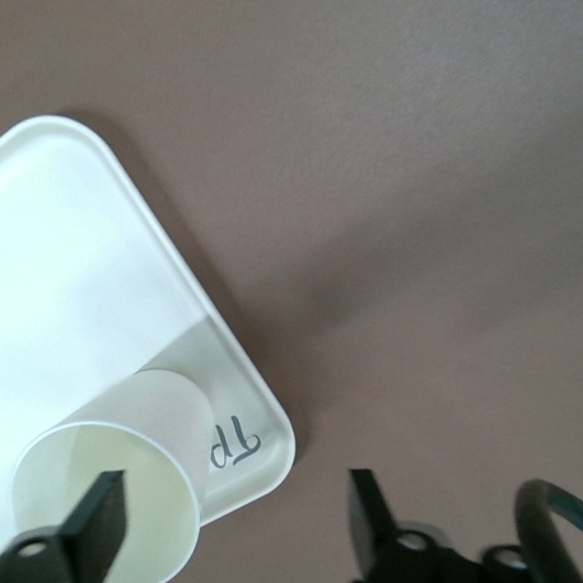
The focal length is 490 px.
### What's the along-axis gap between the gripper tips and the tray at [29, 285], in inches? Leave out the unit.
3.8

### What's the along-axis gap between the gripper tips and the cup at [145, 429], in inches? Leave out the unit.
0.6

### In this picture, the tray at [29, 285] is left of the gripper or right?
left

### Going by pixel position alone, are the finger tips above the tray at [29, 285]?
no

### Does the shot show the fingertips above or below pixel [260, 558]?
above

